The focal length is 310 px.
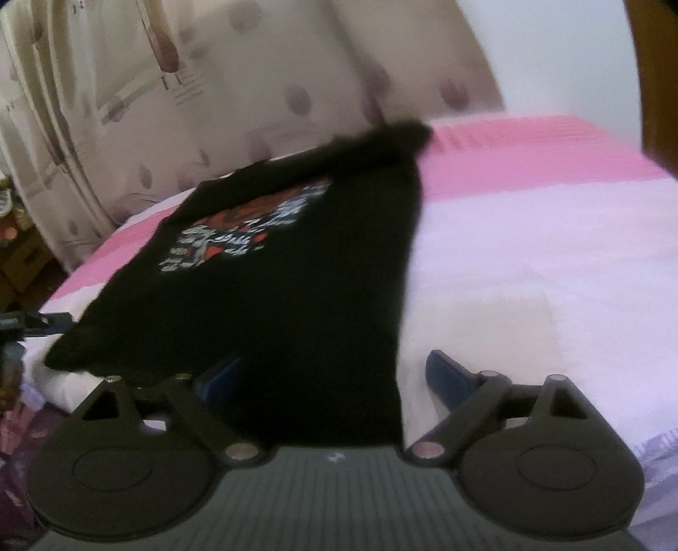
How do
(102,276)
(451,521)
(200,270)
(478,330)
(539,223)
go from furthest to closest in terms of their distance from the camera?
(102,276) > (200,270) > (539,223) > (478,330) > (451,521)

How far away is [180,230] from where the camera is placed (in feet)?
1.378

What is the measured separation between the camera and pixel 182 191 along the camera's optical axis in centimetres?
73.2

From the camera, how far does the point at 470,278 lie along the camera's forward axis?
0.606 feet

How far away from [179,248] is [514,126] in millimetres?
526

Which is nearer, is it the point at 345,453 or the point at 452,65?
the point at 345,453

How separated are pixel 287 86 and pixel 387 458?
645 millimetres

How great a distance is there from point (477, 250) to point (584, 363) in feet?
0.368

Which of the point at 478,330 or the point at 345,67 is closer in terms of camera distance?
the point at 478,330

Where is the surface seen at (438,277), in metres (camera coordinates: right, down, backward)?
(0.067, -0.003, -0.196)

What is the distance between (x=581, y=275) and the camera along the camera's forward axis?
14.6 cm

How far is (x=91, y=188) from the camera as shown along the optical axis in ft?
2.287

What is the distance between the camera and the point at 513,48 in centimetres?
38.6

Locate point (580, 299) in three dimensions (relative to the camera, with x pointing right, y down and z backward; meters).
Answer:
(0.137, 0.009, -0.136)

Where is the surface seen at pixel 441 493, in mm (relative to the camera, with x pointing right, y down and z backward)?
(19, 37, -44)

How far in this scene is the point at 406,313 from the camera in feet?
0.570

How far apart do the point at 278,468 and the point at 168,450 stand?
2.4 centimetres

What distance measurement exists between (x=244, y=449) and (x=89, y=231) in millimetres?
1195

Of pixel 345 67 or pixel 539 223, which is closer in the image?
pixel 539 223

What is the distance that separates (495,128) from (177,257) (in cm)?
49.1

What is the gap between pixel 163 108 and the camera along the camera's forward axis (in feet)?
1.912

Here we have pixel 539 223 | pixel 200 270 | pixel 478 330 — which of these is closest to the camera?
pixel 478 330

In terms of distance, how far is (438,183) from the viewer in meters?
0.305
